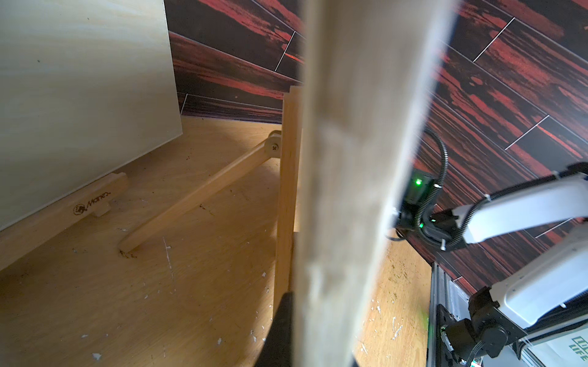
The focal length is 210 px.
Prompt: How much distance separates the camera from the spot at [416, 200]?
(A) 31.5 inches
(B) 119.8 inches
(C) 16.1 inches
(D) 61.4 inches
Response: (C) 16.1 inches

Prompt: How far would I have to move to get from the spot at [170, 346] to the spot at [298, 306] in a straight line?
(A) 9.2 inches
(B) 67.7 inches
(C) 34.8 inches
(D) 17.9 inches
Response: (A) 9.2 inches

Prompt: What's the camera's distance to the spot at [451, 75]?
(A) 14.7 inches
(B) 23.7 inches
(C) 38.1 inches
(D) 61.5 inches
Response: (B) 23.7 inches

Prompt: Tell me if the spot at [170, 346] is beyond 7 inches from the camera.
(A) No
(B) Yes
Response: (B) Yes

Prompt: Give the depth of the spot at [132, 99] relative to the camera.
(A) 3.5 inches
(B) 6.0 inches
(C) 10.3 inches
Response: (C) 10.3 inches

